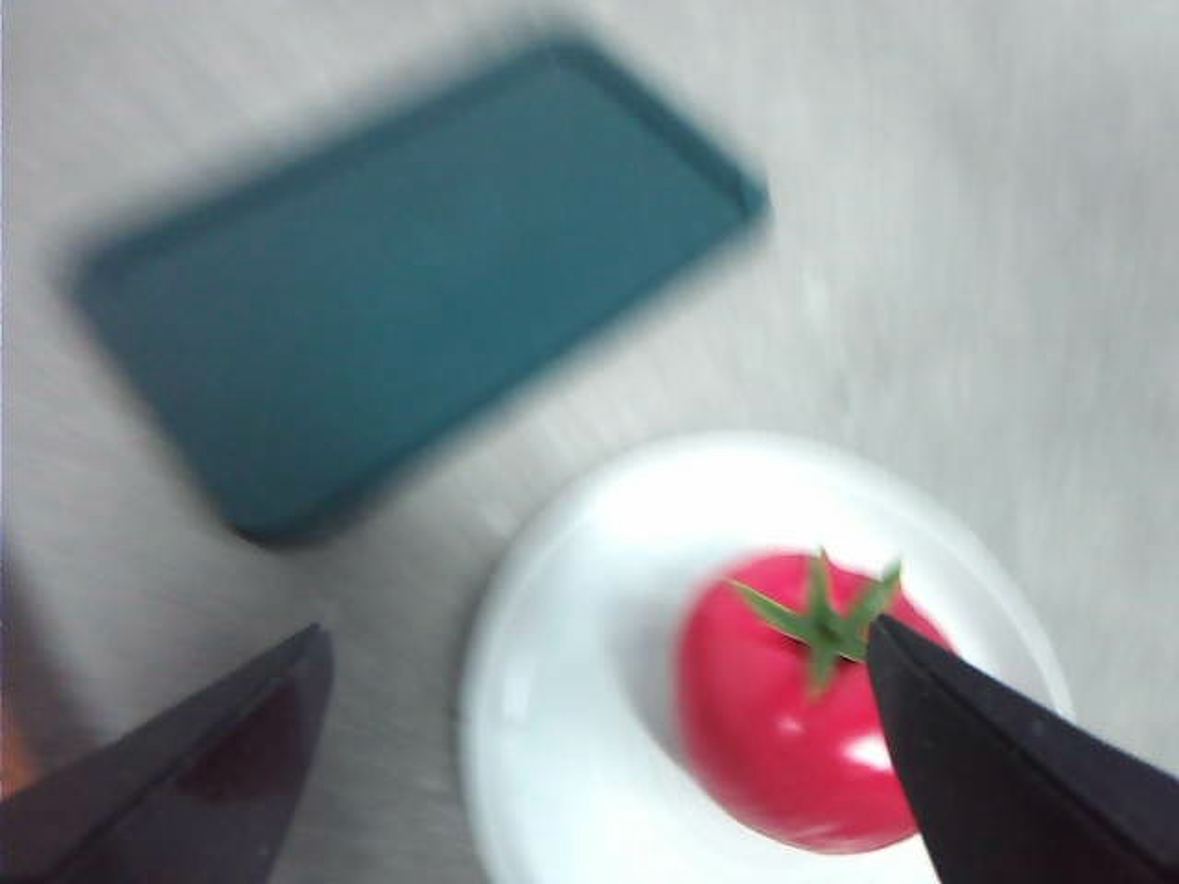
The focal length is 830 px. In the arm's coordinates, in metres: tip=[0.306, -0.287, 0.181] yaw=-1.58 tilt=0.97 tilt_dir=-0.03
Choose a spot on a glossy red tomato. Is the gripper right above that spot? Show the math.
Glossy red tomato: at (787, 750)
Where the gripper would land: (592, 839)
Offset right in the image: about 0.048 m
Offset up in the image: about 0.011 m
Image right, in the arm's axes = (cos(yaw), sin(yaw)) = (cos(-1.58), sin(-1.58)) = (-0.009, -1.000)
Image up, in the arm's axes = (-sin(yaw), cos(yaw)) = (1.000, -0.009)
Move = offset right * image right + offset up * image up = 0.048 * (-0.009, -1.000) + 0.011 * (1.000, -0.009) = (0.011, -0.048) m
New position = tip + move = (0.306, -0.287) + (0.011, -0.048) = (0.317, -0.335) m
Length of the move = sqrt(0.011^2 + (-0.048)^2) = 0.049 m
Lined up (within 0.02 m)? 0.049 >= 0.02, so no
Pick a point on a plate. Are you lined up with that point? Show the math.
Plate: at (583, 792)
Where the gripper would land: (592, 839)
Offset right in the image: about -0.003 m
Offset up in the image: about 0.013 m
Image right, in the arm's axes = (cos(yaw), sin(yaw)) = (cos(-1.58), sin(-1.58)) = (-0.009, -1.000)
Image up, in the arm's axes = (-sin(yaw), cos(yaw)) = (1.000, -0.009)
Move = offset right * image right + offset up * image up = -0.003 * (-0.009, -1.000) + 0.013 * (1.000, -0.009) = (0.013, 0.003) m
New position = tip + move = (0.306, -0.287) + (0.013, 0.003) = (0.319, -0.284) m
Length of the move = sqrt(0.013^2 + 0.003^2) = 0.013 m
Lined up (within 0.02 m)? 0.013 < 0.02, so yes
